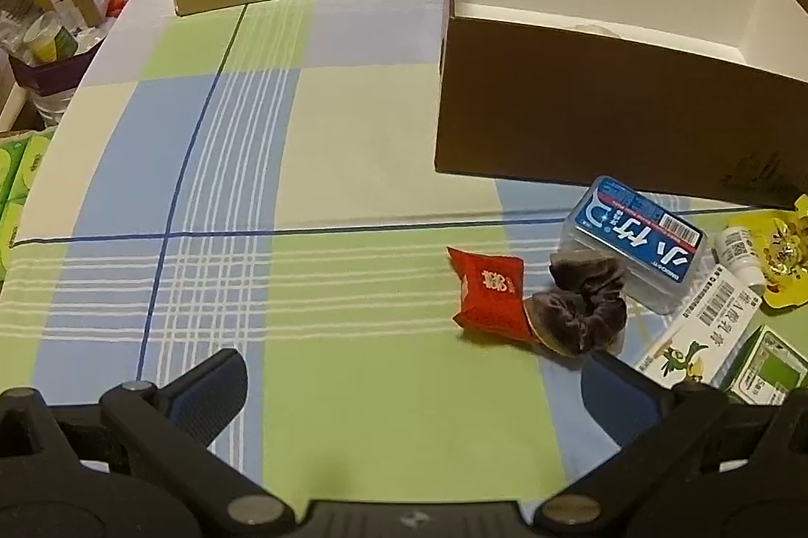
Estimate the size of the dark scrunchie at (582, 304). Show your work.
Real size ≈ 5.4 cm
Edge pixels: (576, 254), (576, 359)
Size in the image = 359 − 254 = 105 px
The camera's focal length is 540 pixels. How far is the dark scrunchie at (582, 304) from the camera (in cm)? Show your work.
Distance from the camera = focal length × real size ÷ size in the image = 540 × 5.4 ÷ 105 = 27.8 cm
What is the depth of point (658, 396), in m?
0.096
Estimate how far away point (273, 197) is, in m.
0.347
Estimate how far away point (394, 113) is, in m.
0.402
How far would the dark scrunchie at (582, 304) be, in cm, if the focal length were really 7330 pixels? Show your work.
Distance from the camera = focal length × real size ÷ size in the image = 7330 × 5.4 ÷ 105 = 377.0 cm
